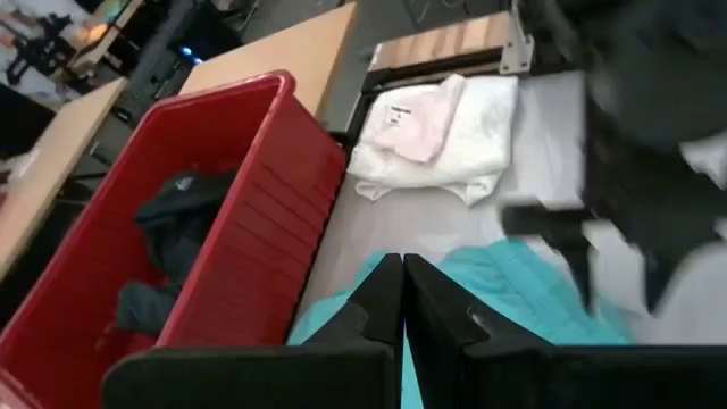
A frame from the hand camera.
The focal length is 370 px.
Depth reading at the shirt at (x=512, y=283) (millimeters)? Number only.
Answer:
431
What's the camera's distance to the bin at (x=245, y=227) (millimeters)? Number only.
Answer:
488
Find which of pixel (x=567, y=188) and pixel (x=158, y=76) lies farther from the camera.
Answer:
pixel (x=158, y=76)
